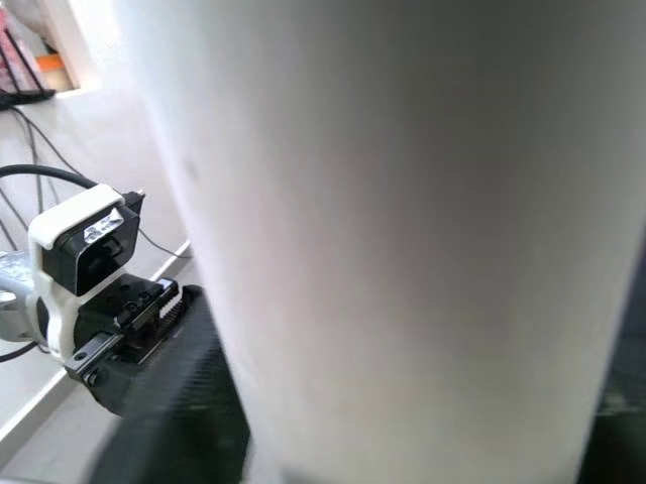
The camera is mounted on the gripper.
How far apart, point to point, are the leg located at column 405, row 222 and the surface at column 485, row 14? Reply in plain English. The real-world distance between the leg located at column 405, row 222 and the surface at column 485, row 14 is approximately 2.3 centimeters.
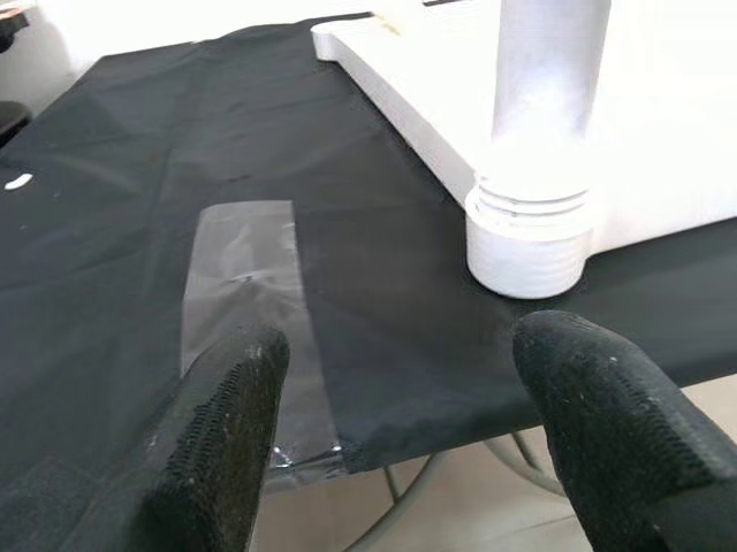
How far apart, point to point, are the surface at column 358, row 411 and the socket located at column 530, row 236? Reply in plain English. The real-world distance between the surface at column 358, row 411 and the socket located at column 530, row 236 is approximately 10.2 centimeters.
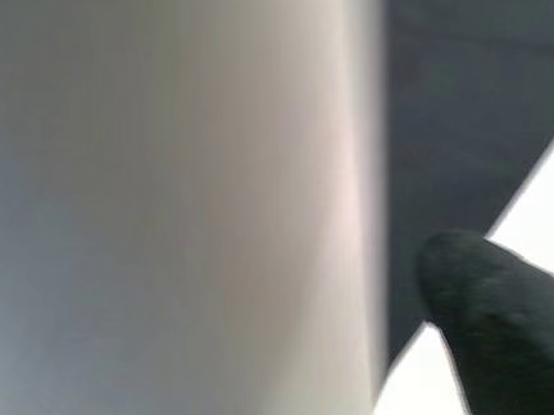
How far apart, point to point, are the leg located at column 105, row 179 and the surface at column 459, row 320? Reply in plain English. The real-world distance between the leg located at column 105, row 179 and the surface at column 459, row 320 is approximately 5.2 centimeters.
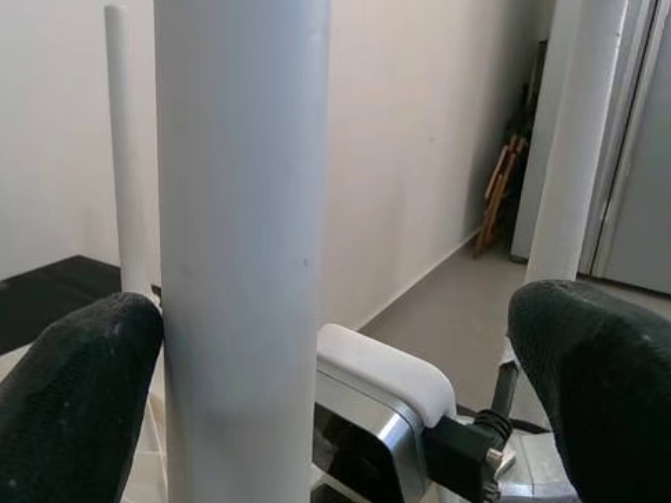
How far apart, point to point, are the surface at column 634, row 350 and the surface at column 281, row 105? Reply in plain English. The real-world distance between the surface at column 634, row 350 and the surface at column 281, row 105 is approximately 5.6 centimeters.
